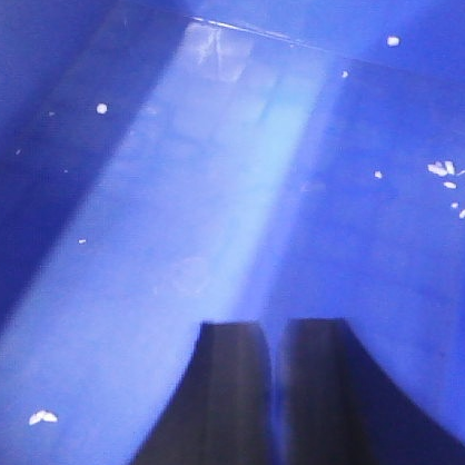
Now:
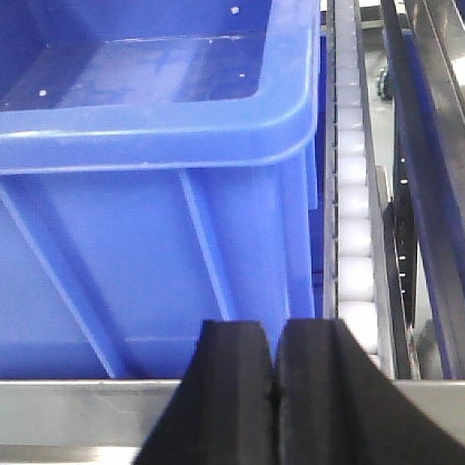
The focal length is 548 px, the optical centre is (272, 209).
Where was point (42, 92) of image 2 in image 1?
[102, 108]
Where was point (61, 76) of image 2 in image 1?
[132, 76]
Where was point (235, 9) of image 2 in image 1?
[393, 40]
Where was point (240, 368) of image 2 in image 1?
on the gripper
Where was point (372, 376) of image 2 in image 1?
on the gripper
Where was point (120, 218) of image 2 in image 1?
out of view
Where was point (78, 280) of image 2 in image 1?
out of view
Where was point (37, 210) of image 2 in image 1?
out of view
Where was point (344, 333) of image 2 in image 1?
on the gripper
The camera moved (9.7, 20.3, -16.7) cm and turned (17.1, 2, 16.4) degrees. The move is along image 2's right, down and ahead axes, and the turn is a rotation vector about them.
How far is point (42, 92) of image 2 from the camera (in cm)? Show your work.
Same point in image 1: (102, 108)
Lens distortion: small
With the camera's turn undone = (102, 108) rotated by (-17.1, -2, -16.4) degrees = (82, 326)
Shift in y = 326 - 92 = 234 px
Pixels from centre = 326 - 209 = 117 px
Depth = (focal length × move down - pixels from centre × move ahead) / shift = (548 × 20.3 - 117 × (-16.7)) / 234 = (11124.4 - (-1953.9)) / 234 = 13078.3 / 234 = 55.9 cm
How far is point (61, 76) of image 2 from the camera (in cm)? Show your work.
Same point in image 1: (132, 76)
Lens distortion: small
With the camera's turn undone = (132, 76) rotated by (-17.1, -2, -16.4) degrees = (105, 287)
Shift in y = 287 - 76 = 211 px
Pixels from centre = 287 - 209 = 78 px
Depth = (focal length × move down - pixels from centre × move ahead) / shift = (548 × 20.3 - 78 × (-16.7)) / 211 = (11124.4 - (-1302.6)) / 211 = 12427 / 211 = 58.9 cm
